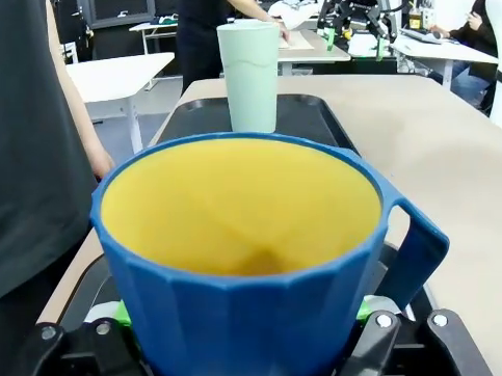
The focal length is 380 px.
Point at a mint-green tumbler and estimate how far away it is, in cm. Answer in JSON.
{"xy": [246, 41], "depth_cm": 47.4}
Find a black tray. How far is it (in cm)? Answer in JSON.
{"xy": [307, 117], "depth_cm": 59.5}
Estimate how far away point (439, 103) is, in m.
0.664
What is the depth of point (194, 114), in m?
0.631
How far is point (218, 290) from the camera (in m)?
0.064
